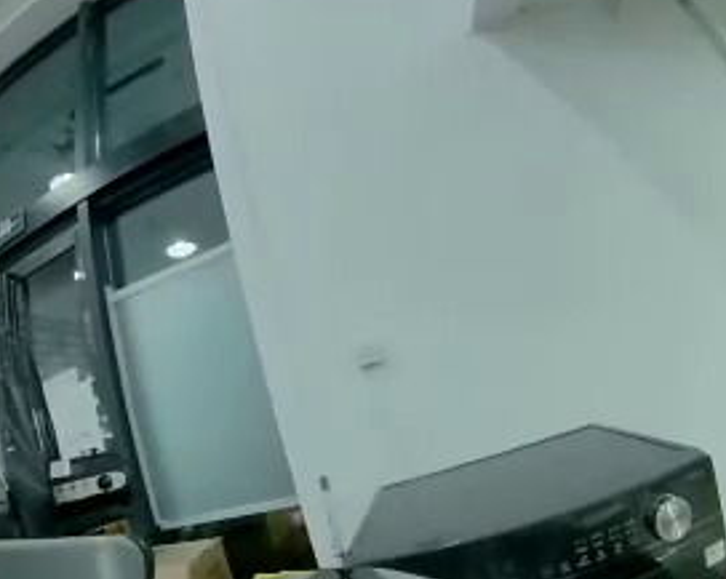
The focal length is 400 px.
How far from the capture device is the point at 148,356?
5.869 ft

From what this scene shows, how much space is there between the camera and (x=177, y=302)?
1818 mm

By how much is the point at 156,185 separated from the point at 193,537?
5.965 feet

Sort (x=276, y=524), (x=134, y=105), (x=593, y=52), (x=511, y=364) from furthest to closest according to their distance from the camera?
(x=134, y=105) > (x=276, y=524) > (x=593, y=52) > (x=511, y=364)

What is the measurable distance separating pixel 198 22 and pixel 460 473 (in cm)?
221.2

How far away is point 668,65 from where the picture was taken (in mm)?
1398

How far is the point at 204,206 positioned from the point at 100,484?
1579 mm

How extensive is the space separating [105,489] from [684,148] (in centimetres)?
207.2

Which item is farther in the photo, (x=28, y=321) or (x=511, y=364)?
(x=28, y=321)

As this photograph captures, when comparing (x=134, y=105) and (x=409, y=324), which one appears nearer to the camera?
(x=409, y=324)

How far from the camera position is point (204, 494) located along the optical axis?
63.26 inches

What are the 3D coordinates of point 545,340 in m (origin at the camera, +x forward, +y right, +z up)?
(1.230, 0.587, -0.147)

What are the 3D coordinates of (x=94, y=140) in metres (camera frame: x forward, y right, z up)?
(2.152, -1.576, 0.961)

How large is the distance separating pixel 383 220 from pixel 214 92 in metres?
0.96

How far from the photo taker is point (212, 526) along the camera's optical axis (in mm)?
1607

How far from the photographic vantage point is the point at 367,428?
4.096 ft

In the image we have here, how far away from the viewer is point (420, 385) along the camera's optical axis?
4.118 feet

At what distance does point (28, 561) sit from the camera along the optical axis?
0.09 m

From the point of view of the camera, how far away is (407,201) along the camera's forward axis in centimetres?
140.1

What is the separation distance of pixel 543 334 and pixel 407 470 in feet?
2.04

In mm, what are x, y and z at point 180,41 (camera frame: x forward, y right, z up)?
(2288, -1103, 1597)

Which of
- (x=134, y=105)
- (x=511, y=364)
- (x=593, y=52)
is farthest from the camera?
(x=134, y=105)
